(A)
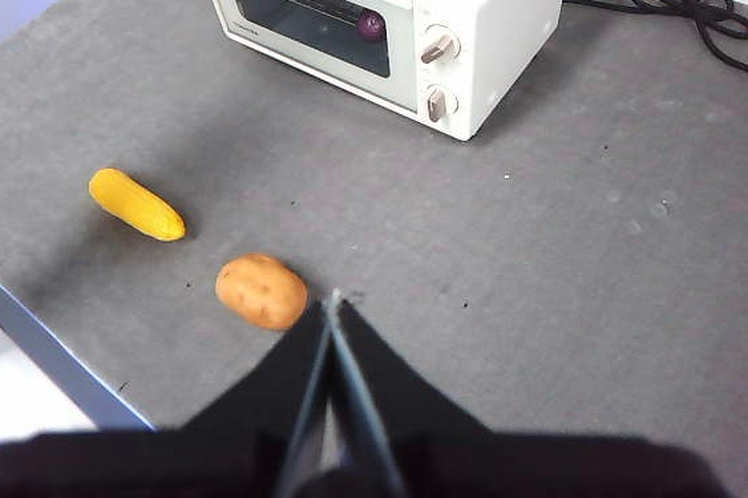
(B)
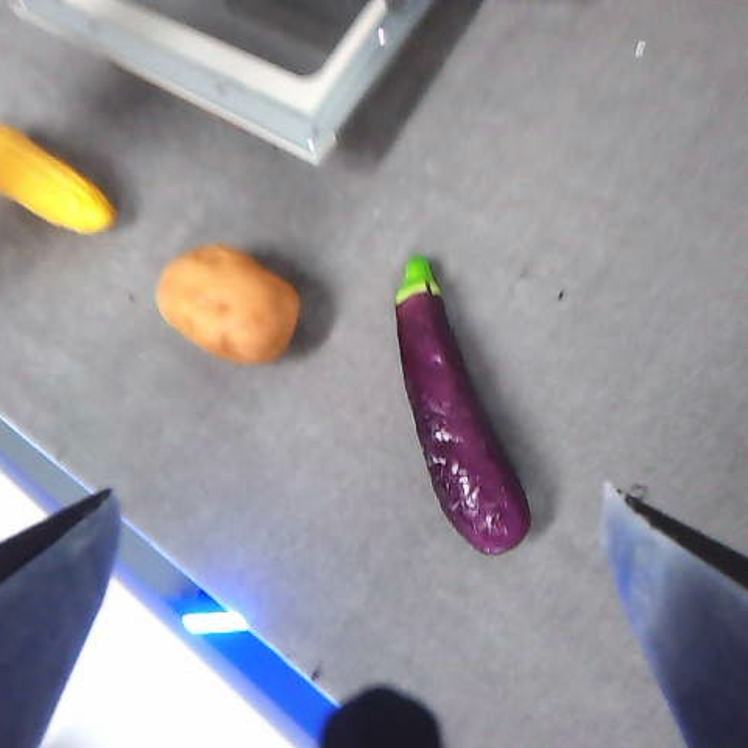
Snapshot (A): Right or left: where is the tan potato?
left
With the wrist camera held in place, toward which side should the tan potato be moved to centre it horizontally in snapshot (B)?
right
